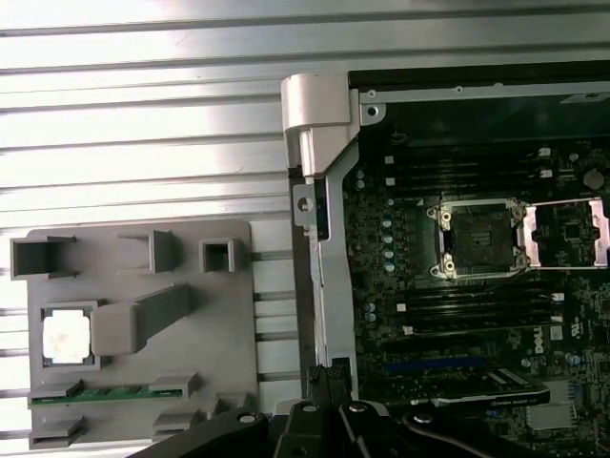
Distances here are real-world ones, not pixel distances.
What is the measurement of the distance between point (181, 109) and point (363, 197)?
0.20 metres

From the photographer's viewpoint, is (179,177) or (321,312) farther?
(179,177)

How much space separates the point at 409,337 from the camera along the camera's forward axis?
1.163 ft

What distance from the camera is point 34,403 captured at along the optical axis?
0.34m

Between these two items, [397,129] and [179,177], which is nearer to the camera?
[397,129]

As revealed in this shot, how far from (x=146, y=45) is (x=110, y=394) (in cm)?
34.2

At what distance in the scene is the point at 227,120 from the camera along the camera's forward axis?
0.38m

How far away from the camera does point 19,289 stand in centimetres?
37.1

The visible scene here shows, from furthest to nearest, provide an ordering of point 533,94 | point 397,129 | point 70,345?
point 70,345 > point 397,129 > point 533,94

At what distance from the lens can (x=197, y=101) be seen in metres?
0.38

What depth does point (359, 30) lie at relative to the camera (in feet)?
1.26

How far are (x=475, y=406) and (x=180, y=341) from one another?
0.27 metres

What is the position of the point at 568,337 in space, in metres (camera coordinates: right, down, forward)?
(0.256, 0.100, 0.360)

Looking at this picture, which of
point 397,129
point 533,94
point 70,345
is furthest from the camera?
point 70,345

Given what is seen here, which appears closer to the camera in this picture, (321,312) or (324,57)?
(321,312)

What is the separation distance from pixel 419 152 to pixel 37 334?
40.8cm

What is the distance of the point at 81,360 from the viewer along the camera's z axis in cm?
35.1

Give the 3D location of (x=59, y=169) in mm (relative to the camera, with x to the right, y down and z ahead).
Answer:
(-244, -64, 375)

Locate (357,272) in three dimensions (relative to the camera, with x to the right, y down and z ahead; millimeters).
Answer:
(51, 37, 356)

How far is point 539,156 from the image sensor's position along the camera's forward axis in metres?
0.35

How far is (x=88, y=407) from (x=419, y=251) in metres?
0.35

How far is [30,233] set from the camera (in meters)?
0.37

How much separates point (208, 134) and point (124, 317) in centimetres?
21.2
